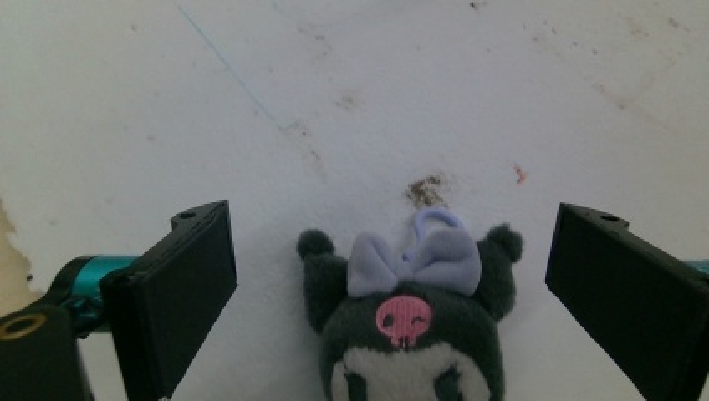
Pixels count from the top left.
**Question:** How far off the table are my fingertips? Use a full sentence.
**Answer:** The fingertips are 6.5 centimetres off the table.

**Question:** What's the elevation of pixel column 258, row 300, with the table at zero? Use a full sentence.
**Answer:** Measured up from the table, pixel column 258, row 300 is at 0.0 centimetres.

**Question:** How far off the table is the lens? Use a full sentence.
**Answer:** The lens's height over the table is 16.9 centimetres.

